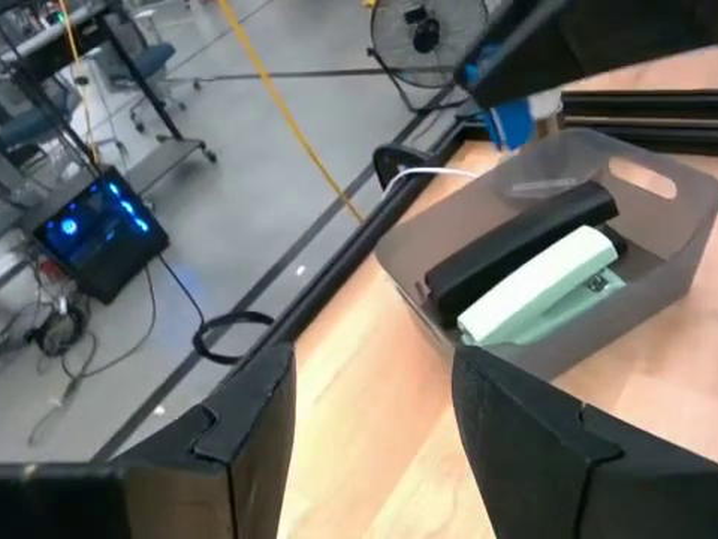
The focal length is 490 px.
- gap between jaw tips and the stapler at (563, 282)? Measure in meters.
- 0.262 meters.
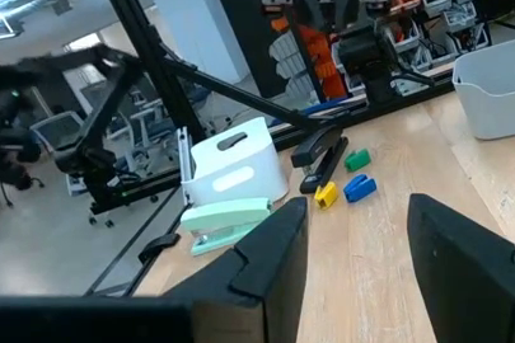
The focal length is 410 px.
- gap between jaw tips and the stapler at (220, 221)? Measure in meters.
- 0.429 meters.
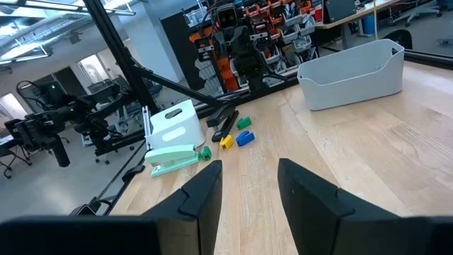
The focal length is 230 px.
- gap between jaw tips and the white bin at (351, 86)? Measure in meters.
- 0.429 meters.
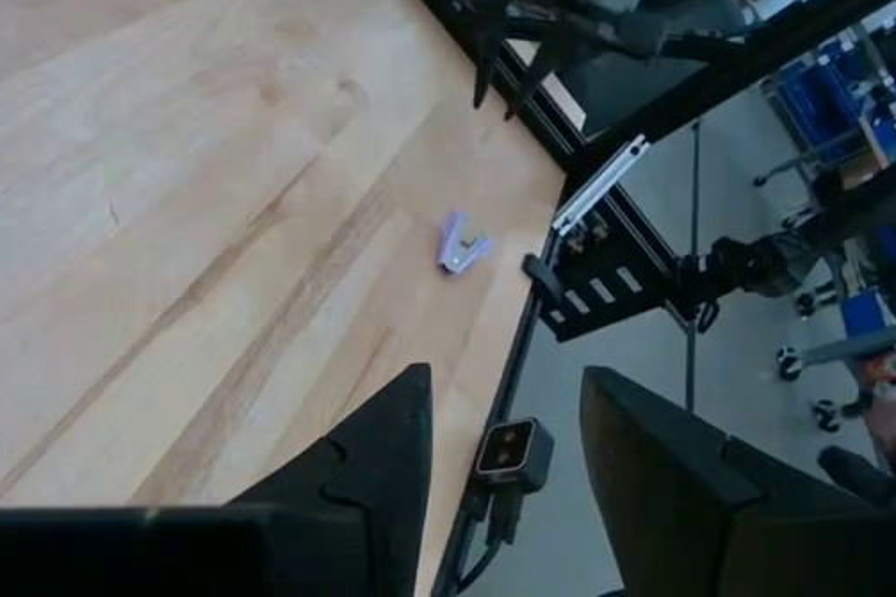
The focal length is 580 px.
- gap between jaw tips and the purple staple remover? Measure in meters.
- 0.401 meters.
